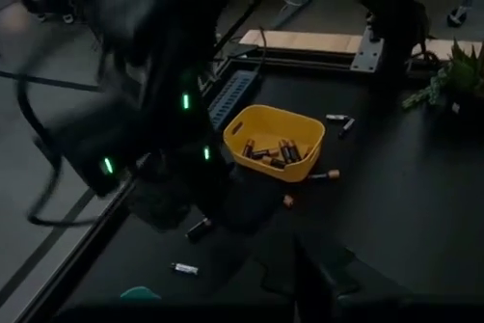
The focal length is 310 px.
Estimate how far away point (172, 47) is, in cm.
22.5
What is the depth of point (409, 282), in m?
0.386
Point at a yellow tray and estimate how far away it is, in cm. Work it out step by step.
Location: (266, 124)
Endpoints: (227, 126), (318, 156)
Apparent size = sqrt((318 - 227)^2 + (156 - 126)^2) = 96 px
Physical size ≈ 16.3 cm
Depth = focal length * physical size / apparent size = 310 * 16.3 / 96 = 52.6 cm
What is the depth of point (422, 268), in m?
0.394
